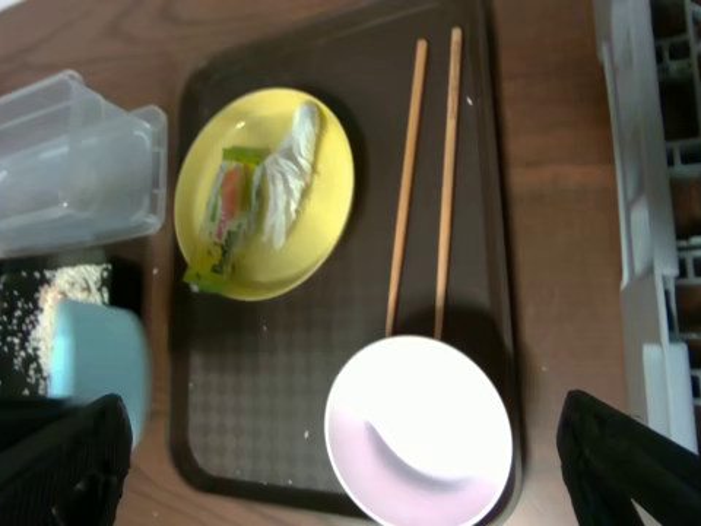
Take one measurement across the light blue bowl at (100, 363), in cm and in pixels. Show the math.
Physical size ≈ 6.0 cm
Opposite edges: (50, 366), (150, 379)
Apparent size = √((150 - 50)² + (379 - 366)²) = 101 px
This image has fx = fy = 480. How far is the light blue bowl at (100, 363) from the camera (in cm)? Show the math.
Distance from the camera = focal length · physical size / apparent size = 480 · 6.0 / 101 = 28.5 cm
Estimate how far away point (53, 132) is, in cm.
51.9
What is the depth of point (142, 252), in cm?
48.6
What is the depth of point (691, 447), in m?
0.191
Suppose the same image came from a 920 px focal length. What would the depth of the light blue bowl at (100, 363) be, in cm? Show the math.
Distance from the camera = focal length · physical size / apparent size = 920 · 6.0 / 101 = 54.7 cm
